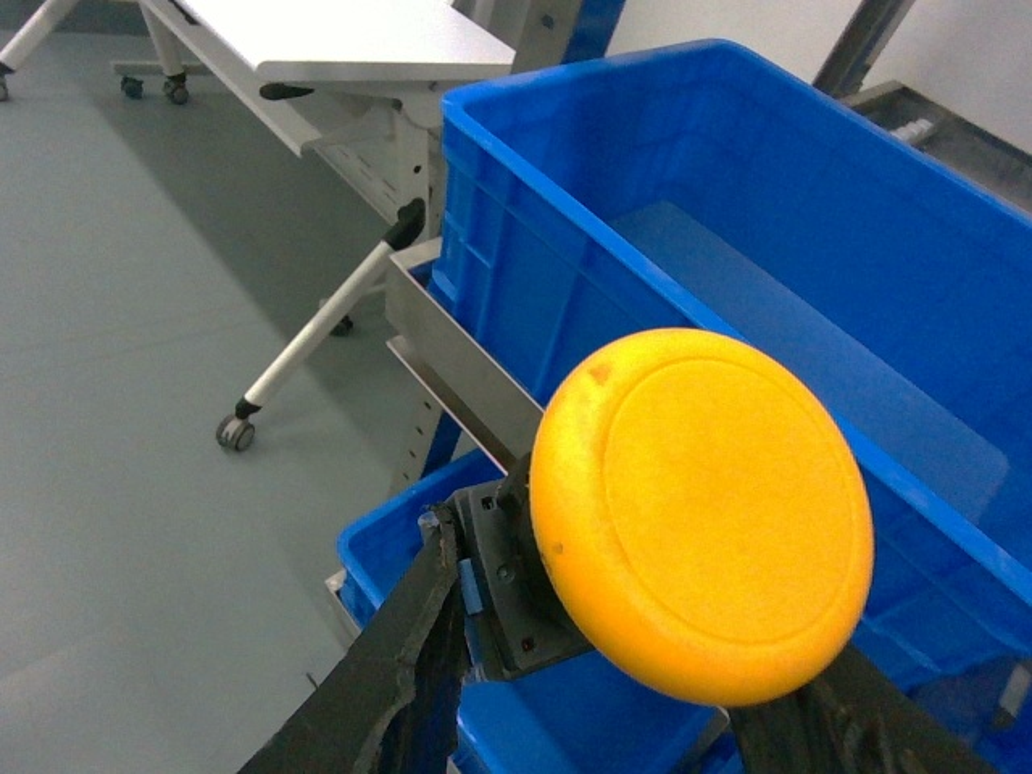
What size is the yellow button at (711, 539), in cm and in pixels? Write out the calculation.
True size ~ 3.9 cm
Edges: (621, 341), (781, 693)
Size in pixels = sqrt((781 - 621)**2 + (693 - 341)**2) = 387 px
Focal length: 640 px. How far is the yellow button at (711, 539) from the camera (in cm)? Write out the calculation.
Distance = focal length * true size / size in pixels = 640 * 3.9 / 387 = 6.4 cm
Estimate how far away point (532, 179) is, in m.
0.353
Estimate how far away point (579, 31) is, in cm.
47.3
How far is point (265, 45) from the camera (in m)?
0.793
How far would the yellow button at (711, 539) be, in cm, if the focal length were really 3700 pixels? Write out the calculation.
Distance = focal length * true size / size in pixels = 3700 * 3.9 / 387 = 37.3 cm
